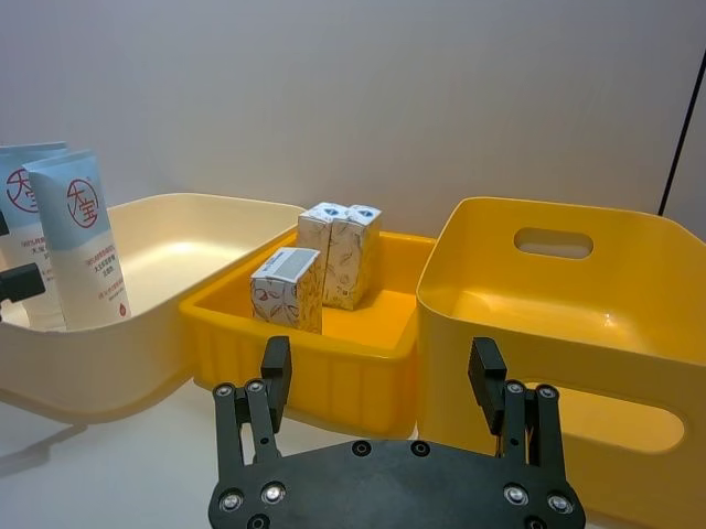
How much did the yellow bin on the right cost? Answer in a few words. Can't tell from the photo.
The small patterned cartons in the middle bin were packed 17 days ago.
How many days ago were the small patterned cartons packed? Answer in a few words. 17 days ago
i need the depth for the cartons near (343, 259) 0.442 m
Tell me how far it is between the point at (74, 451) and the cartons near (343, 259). 0.268 m
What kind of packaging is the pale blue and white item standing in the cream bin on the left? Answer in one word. Tube
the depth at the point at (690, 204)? 0.414 m
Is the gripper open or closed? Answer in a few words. It is open.
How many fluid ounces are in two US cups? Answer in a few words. 16 fluid ounces
